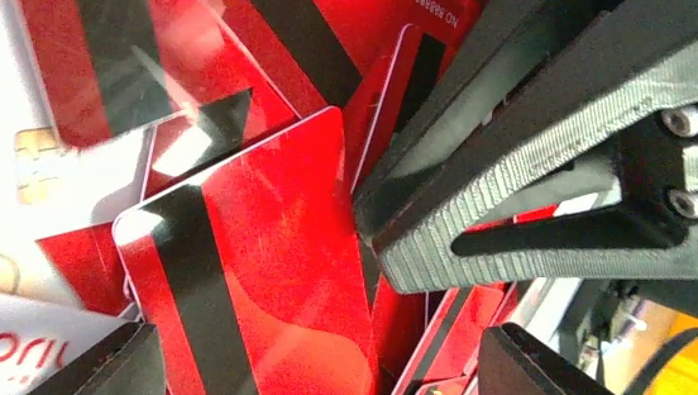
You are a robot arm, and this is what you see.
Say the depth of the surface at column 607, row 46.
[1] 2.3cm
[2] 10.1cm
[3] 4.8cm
2
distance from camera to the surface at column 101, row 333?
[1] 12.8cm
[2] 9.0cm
2
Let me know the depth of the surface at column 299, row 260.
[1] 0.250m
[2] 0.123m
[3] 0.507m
2
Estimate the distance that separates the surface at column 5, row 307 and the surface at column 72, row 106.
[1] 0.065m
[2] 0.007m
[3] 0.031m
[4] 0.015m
3
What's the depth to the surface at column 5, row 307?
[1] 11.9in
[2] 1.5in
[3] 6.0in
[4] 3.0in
4
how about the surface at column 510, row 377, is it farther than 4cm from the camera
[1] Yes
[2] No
1
